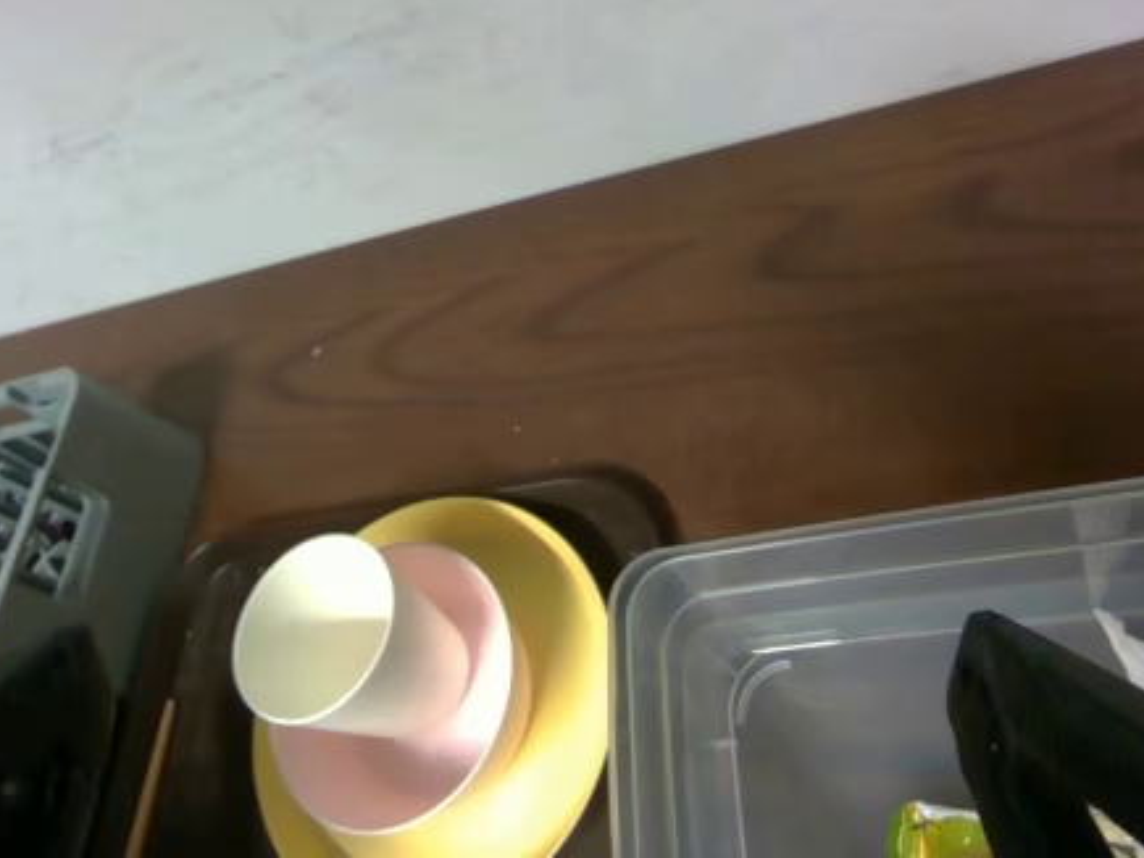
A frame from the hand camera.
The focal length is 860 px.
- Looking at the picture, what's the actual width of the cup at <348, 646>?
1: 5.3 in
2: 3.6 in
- 2
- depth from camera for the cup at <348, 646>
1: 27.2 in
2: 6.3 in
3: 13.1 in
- 3
